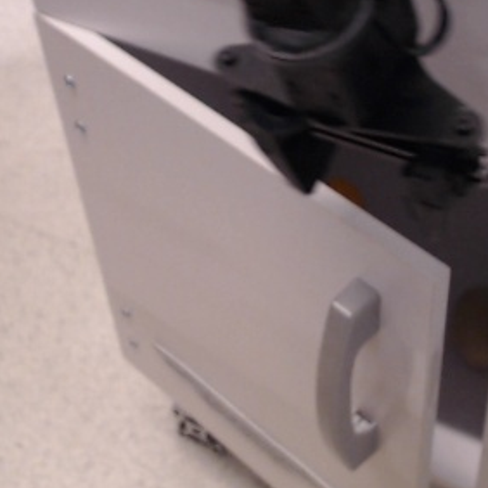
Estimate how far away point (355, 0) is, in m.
0.319
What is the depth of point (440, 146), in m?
0.351
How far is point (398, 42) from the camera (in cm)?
35.7
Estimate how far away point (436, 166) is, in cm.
35.1
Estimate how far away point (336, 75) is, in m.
0.330
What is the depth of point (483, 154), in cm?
35.6
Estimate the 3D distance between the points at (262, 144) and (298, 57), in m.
0.086
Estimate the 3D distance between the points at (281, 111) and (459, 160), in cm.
7.2
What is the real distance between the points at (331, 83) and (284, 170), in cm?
8.1
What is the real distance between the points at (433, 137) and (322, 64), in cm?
4.4
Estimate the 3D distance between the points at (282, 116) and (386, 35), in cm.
6.0
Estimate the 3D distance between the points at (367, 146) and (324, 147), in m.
0.052
